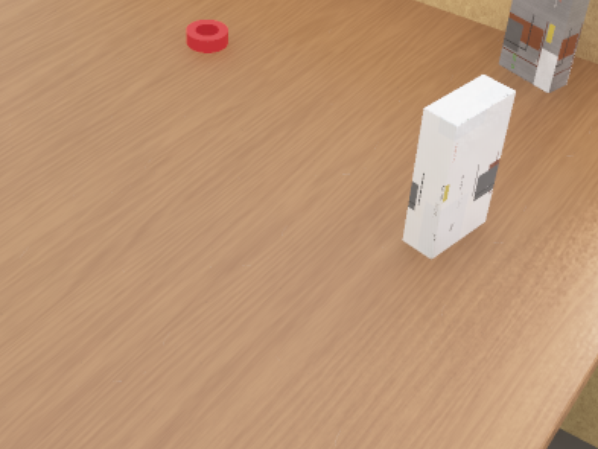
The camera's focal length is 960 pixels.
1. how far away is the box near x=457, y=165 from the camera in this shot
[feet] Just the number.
3
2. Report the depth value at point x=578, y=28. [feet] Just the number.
4
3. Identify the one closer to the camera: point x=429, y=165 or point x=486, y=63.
point x=429, y=165
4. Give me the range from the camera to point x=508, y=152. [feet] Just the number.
4
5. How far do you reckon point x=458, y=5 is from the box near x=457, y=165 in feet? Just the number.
2
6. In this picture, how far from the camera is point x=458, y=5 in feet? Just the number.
5
